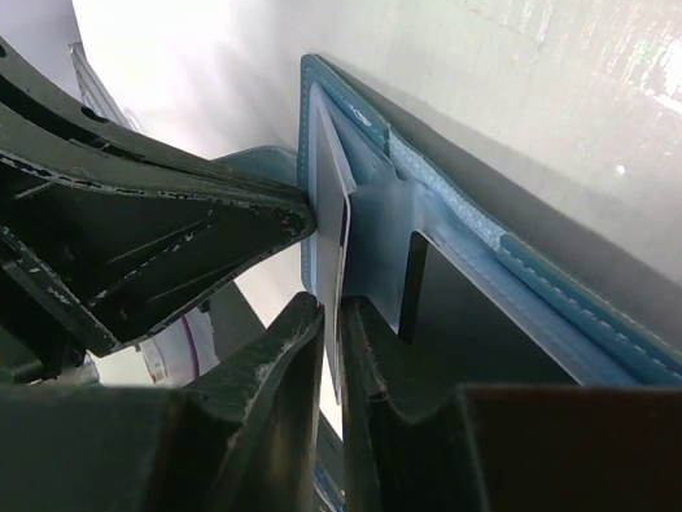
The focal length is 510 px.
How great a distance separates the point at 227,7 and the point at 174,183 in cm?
9.0

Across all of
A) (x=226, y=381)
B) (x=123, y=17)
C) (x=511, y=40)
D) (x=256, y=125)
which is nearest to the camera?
(x=226, y=381)

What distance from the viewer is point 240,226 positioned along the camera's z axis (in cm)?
16.9

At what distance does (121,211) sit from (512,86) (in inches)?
4.51

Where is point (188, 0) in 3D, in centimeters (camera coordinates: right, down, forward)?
(-7.1, -11.9, 23.2)

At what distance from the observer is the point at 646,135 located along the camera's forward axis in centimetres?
8.4

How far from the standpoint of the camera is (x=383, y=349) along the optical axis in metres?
0.094

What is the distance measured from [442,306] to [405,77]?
2.32 inches

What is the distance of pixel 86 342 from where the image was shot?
165 millimetres

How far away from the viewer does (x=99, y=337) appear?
165 millimetres

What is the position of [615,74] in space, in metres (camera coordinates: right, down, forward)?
(0.046, -0.031, 0.084)

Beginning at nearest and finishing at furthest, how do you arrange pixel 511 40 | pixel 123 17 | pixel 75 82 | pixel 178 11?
pixel 511 40, pixel 178 11, pixel 123 17, pixel 75 82

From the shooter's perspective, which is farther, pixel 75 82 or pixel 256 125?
pixel 75 82

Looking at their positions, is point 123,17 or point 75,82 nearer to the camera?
point 123,17

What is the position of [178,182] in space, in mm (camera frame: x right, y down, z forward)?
(-50, -23, 156)

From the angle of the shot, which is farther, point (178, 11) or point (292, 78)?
point (178, 11)

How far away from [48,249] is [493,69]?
129 mm

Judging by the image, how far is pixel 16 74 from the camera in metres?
0.147

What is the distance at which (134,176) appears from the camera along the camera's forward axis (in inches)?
5.85

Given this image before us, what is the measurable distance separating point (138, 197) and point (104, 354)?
58 mm

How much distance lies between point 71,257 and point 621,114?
0.149m

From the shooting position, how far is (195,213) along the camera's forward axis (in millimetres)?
160

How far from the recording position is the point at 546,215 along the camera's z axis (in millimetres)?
106
